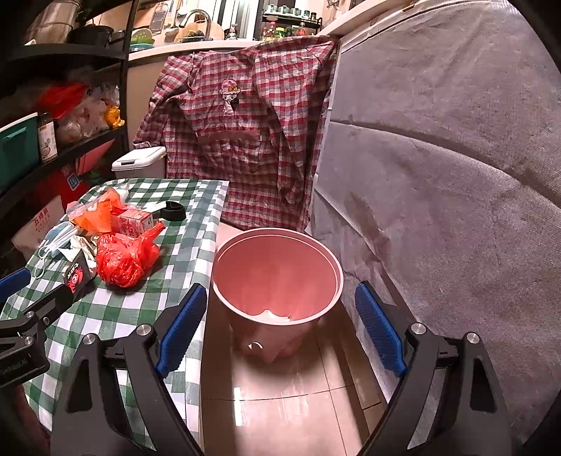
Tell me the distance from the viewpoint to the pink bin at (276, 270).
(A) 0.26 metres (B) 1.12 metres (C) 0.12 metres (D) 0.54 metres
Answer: D
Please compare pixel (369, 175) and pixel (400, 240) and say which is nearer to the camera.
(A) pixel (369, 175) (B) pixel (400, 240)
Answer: B
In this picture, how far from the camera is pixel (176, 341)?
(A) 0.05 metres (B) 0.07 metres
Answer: B
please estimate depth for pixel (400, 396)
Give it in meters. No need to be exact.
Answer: 0.04 metres
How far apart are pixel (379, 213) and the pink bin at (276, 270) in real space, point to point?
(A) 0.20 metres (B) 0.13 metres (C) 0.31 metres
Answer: C
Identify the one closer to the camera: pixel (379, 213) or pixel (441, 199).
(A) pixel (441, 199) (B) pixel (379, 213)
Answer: A
